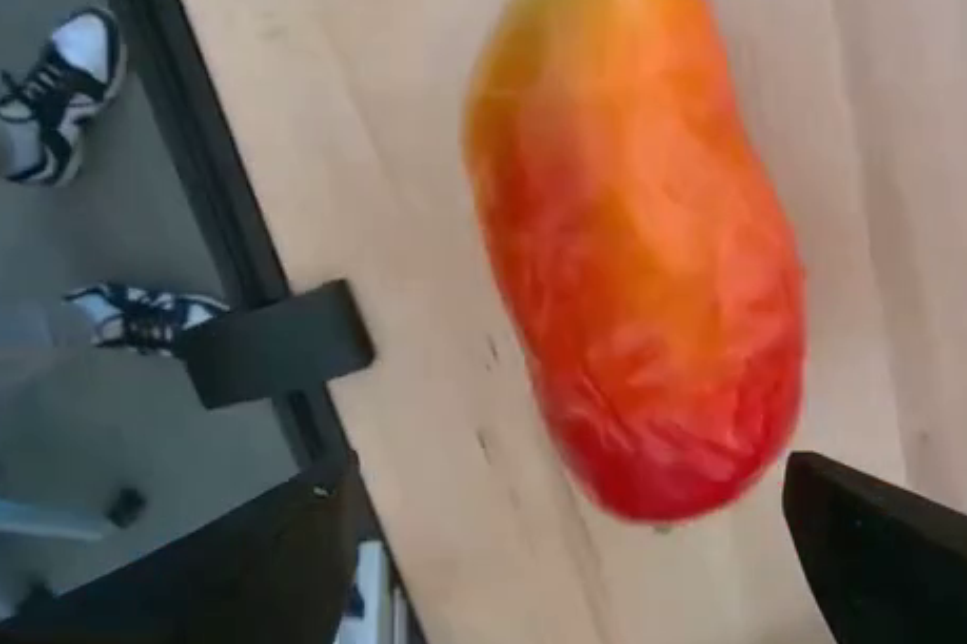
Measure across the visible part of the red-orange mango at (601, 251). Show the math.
Real span ≈ 5.6 cm
Endpoints: (500, 288), (772, 191)
Span in the image = √((772 - 500)² + (288 - 191)²) = 289 px
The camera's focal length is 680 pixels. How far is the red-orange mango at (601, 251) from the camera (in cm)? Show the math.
Distance from the camera = focal length × real span / span in the image = 680 × 5.6 / 289 = 13.2 cm
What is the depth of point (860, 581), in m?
0.087
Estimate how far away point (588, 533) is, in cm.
20.2
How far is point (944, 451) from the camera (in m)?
0.174
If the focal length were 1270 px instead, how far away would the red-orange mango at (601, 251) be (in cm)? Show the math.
Distance from the camera = focal length × real span / span in the image = 1270 × 5.6 / 289 = 24.6 cm
